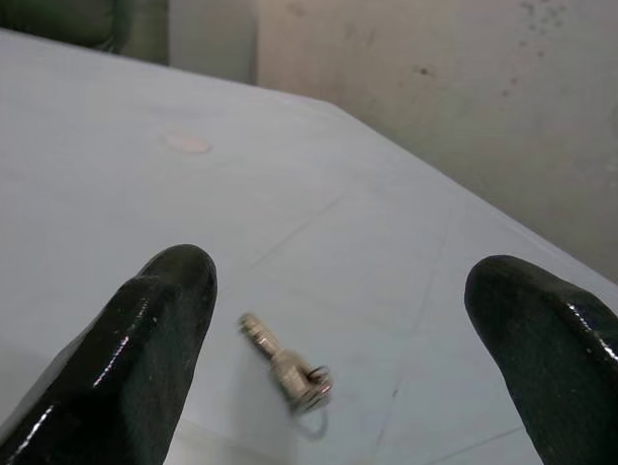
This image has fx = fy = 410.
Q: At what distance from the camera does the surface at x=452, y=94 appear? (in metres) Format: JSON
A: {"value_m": 0.845}
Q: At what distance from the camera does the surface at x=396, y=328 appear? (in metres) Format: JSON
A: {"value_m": 0.271}
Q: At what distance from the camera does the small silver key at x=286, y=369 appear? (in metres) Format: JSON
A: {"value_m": 0.208}
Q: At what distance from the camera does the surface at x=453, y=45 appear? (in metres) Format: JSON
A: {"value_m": 0.841}
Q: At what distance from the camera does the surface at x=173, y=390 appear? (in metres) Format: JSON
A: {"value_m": 0.077}
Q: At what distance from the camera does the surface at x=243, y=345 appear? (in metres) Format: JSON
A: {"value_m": 0.220}
